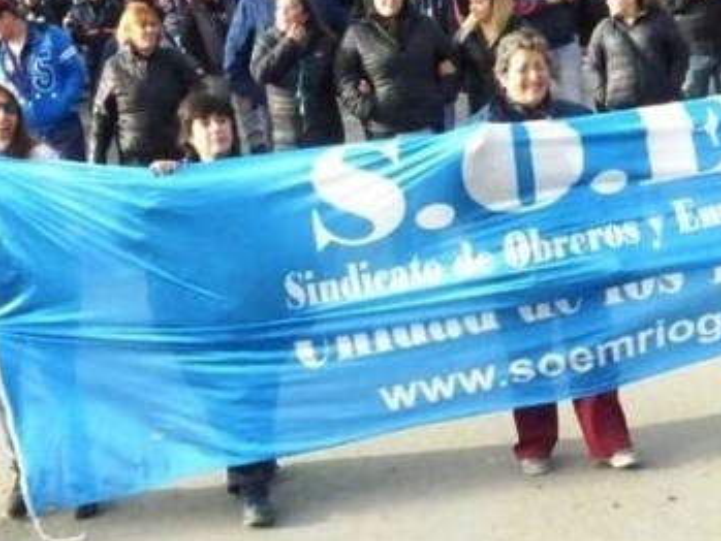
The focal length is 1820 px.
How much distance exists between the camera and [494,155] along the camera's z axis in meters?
6.98

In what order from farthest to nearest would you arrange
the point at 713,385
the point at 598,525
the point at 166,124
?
1. the point at 166,124
2. the point at 713,385
3. the point at 598,525

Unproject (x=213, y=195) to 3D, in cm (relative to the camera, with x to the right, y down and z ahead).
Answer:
(-55, -28, 688)

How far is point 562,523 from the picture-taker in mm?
6526

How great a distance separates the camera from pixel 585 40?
15.1 metres

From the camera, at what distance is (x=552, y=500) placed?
677 centimetres

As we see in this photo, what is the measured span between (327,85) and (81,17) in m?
11.6

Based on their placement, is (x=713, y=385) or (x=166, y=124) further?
(x=166, y=124)

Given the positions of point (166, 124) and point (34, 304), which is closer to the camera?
point (34, 304)

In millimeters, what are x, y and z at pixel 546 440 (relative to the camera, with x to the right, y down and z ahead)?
(729, 668, 7132)

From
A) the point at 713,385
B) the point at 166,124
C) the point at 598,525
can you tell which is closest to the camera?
the point at 598,525

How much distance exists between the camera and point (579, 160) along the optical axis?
699 centimetres

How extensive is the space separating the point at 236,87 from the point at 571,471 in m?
6.61

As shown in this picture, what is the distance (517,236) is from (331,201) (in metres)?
0.72

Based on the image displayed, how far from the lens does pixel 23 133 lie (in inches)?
298

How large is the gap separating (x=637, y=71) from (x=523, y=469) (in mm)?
3487

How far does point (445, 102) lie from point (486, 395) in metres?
3.76

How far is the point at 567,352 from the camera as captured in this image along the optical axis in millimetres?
6947

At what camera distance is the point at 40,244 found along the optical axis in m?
6.85

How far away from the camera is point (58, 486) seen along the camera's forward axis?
684 centimetres

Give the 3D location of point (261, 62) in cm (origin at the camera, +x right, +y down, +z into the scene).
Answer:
(-58, -122, 1075)

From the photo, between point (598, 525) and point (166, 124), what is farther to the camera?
point (166, 124)

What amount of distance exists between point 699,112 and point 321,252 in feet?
5.21
